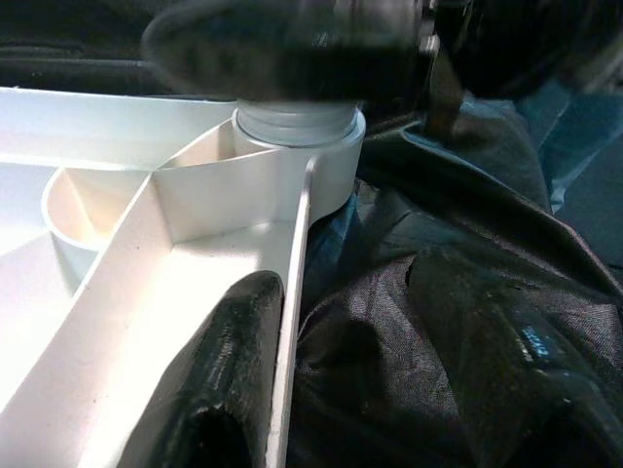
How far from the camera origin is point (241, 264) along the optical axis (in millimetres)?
150

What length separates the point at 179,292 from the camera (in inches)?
5.60

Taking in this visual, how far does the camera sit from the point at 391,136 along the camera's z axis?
196 mm

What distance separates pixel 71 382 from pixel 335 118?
0.111 metres

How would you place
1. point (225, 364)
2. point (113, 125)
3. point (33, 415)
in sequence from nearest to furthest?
point (225, 364)
point (33, 415)
point (113, 125)

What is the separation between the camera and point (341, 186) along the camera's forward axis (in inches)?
6.16

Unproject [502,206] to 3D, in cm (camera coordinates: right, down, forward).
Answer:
(8.1, -1.2, 17.2)

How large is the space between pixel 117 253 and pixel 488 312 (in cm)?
10.7

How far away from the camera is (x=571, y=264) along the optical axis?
15.7 centimetres

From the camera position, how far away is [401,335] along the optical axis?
12.7cm

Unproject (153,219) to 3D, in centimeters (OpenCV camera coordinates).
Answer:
(-6.0, -0.5, 14.5)

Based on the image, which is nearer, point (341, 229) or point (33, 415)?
point (33, 415)

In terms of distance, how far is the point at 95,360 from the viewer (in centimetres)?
10.8

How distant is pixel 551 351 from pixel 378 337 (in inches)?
2.72

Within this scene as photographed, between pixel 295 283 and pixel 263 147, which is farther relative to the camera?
pixel 263 147

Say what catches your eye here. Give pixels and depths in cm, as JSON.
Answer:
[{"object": "leg socket", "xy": [298, 133], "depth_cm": 14.1}]

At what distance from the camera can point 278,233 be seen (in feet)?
0.530

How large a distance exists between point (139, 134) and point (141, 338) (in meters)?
0.100
